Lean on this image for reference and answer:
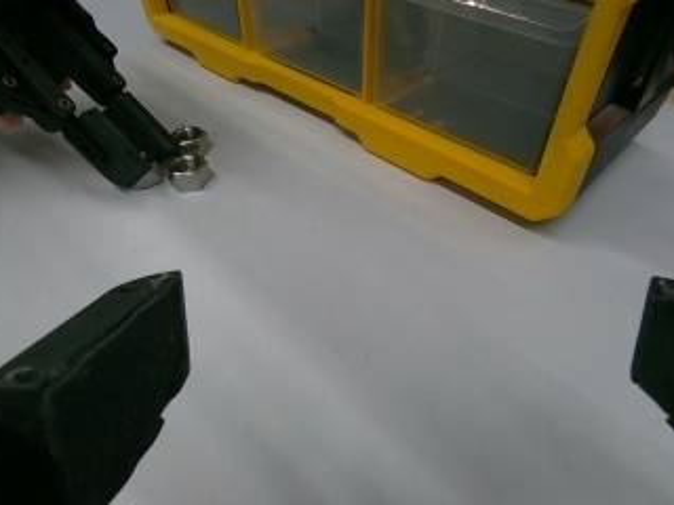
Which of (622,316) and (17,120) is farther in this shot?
(17,120)

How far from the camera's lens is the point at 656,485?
143 mm

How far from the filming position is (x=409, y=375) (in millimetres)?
176

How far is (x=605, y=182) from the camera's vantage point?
26.4 centimetres

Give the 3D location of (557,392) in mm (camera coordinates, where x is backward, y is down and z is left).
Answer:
(-169, 53, -84)

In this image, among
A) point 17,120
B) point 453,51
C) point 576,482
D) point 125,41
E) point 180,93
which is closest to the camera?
point 576,482

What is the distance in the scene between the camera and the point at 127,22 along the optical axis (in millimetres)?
474

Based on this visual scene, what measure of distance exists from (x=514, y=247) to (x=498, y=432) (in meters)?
0.100

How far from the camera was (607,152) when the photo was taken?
0.228 m

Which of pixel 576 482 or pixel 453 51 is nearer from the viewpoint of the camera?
pixel 576 482

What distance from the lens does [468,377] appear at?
6.87 inches

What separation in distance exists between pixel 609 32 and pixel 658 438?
15.0 centimetres

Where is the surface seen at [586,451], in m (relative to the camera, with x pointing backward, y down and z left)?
(-0.152, 0.069, -0.086)

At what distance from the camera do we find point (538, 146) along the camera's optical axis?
21.6cm

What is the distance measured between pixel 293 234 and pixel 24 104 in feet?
0.460

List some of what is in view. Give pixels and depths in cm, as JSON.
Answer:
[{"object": "nuts", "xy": [190, 171], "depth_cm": 25.7}]

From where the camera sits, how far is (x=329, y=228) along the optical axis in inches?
9.43

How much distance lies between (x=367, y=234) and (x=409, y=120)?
0.261 feet
